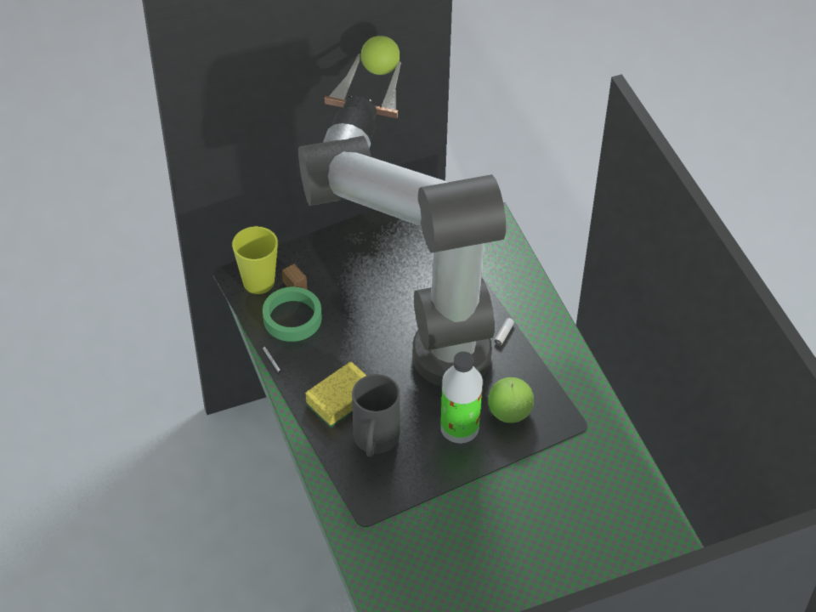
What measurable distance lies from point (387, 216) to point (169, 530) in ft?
2.981

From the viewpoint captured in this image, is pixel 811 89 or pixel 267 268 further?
pixel 811 89

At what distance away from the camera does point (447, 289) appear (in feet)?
8.010

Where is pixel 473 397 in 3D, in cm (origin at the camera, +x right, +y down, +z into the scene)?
(10.0, 13.8, 244.7)

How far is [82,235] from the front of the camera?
3.831m

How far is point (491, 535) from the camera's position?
243.0 cm

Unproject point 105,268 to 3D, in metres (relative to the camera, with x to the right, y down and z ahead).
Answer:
(-0.703, -0.088, 3.767)

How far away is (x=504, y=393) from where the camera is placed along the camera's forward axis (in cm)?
251.5

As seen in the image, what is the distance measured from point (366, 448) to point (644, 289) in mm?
678

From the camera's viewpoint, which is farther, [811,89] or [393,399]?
[811,89]

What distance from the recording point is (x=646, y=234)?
2.782 metres

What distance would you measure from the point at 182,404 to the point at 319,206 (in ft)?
2.122

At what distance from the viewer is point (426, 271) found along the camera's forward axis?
2.755 m

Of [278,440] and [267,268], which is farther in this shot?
[278,440]

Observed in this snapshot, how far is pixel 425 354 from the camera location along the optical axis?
259.8cm

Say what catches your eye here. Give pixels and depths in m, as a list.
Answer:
- battery (504, 331): 2.656 m
- block (294, 277): 2.702 m

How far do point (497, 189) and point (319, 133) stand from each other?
74.5cm

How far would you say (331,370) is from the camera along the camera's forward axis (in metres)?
2.621
